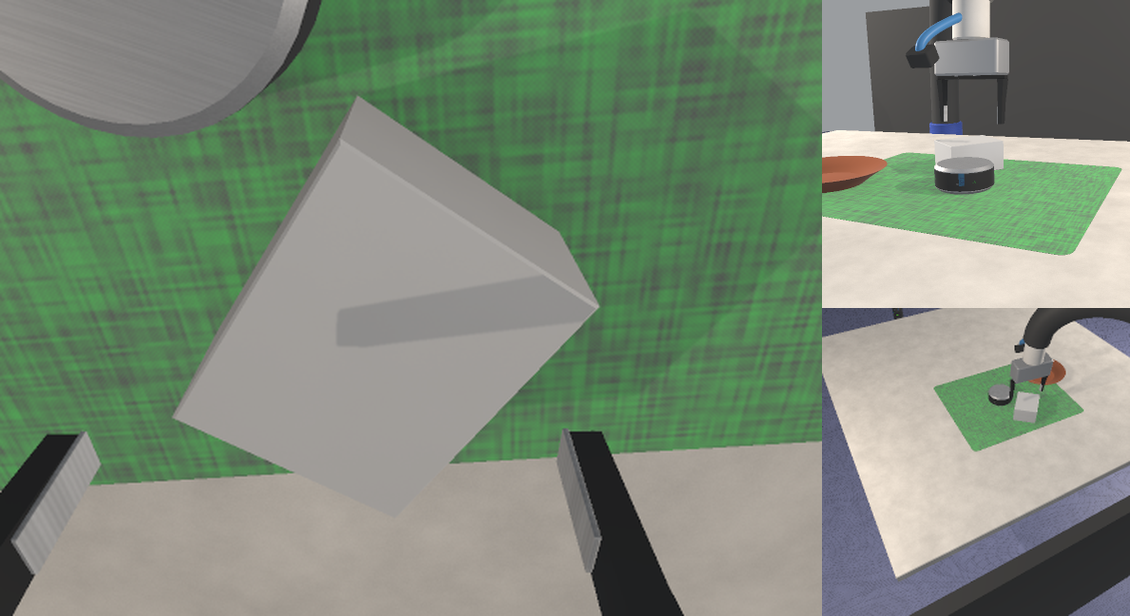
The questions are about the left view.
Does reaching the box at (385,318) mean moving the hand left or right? Right, as far as I can tell.
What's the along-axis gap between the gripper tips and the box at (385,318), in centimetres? 3.1cm more.
